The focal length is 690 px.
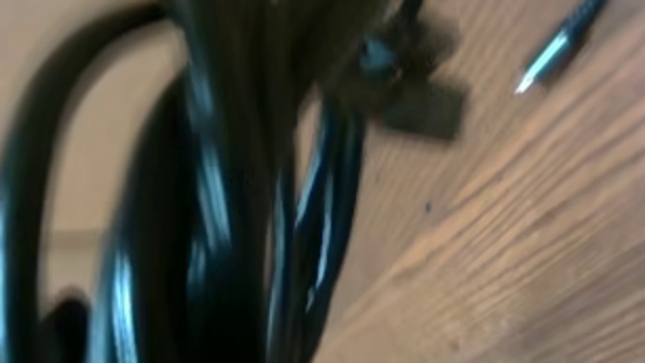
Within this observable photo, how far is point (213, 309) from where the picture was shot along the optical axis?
0.091 m

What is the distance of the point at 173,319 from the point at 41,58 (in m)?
0.696

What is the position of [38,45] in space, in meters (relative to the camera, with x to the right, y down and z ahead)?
(-0.294, -0.141, 0.693)

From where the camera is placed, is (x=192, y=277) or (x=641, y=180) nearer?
(x=192, y=277)

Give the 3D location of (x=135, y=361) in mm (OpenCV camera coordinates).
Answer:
(-24, 23, 84)

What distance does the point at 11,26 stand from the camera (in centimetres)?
66.2

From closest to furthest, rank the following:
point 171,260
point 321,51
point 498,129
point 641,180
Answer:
1. point 171,260
2. point 321,51
3. point 641,180
4. point 498,129

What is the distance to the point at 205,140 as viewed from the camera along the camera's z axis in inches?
3.63

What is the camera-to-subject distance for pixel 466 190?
1.127 ft

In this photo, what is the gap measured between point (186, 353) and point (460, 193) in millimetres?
273

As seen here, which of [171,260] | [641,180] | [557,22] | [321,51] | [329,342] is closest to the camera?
[171,260]

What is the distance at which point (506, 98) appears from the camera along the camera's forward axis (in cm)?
31.5

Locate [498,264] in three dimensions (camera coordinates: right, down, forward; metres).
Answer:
(0.080, 0.039, 0.324)

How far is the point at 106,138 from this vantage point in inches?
33.61

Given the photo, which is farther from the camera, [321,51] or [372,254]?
[372,254]

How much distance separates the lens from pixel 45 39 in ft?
2.265

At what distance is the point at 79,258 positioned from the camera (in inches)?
43.21

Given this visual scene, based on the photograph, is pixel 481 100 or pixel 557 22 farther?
pixel 481 100

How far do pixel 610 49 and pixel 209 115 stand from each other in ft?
0.692

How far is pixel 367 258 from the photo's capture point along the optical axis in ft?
1.451

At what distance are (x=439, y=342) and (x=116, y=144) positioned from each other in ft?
2.013

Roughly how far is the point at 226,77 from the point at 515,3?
0.240 meters

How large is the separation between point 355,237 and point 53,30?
0.416m
